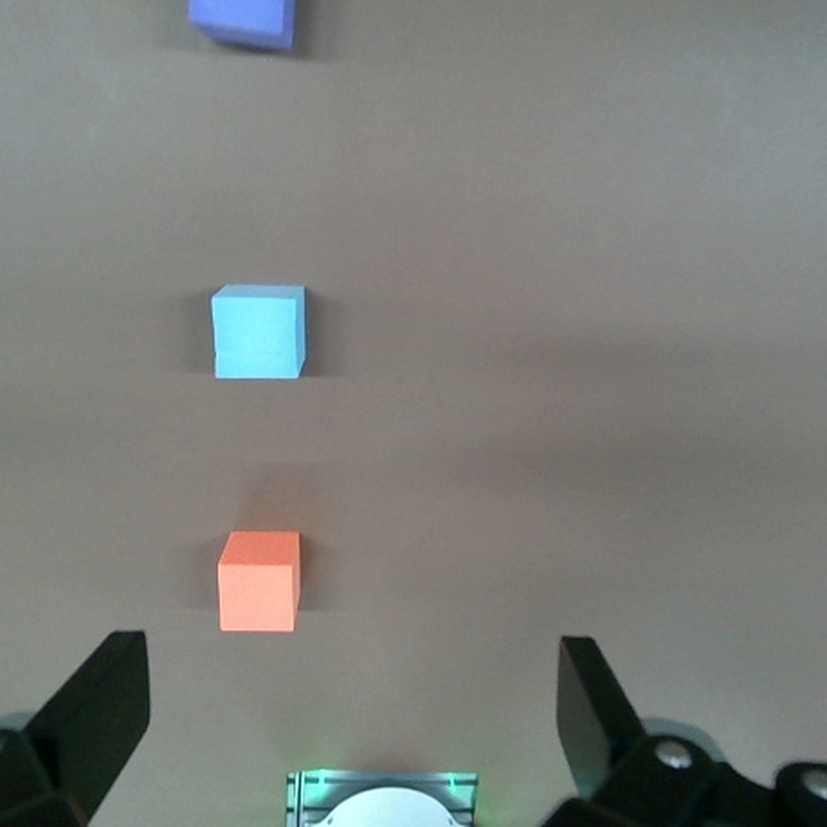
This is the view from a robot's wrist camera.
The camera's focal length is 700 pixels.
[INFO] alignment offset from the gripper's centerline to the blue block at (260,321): left: 9.1 cm / up: 7.4 cm
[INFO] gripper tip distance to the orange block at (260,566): 42.4 cm
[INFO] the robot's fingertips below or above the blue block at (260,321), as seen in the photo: below
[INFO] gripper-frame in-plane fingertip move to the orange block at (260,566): left: 10.4 cm / down: 12.4 cm
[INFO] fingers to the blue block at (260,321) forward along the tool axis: 34.8 cm
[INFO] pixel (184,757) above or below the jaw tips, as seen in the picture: below
